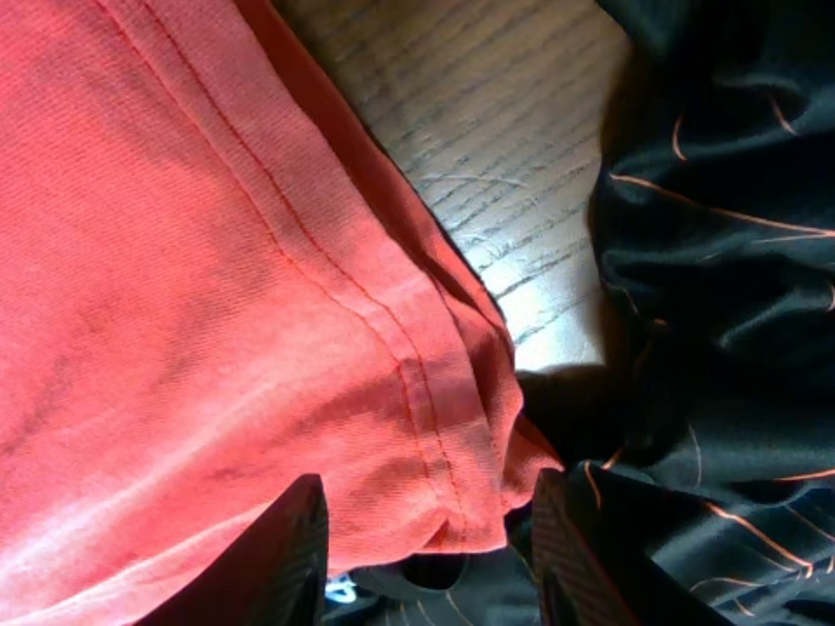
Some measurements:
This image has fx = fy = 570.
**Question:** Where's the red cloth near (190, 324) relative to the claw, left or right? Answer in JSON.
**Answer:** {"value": "left"}

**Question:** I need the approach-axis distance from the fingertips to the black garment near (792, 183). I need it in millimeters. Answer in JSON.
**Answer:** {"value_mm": 38}

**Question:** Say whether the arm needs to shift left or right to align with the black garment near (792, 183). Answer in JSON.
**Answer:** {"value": "right"}

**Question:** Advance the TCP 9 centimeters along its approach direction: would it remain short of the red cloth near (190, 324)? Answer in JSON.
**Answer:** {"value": false}

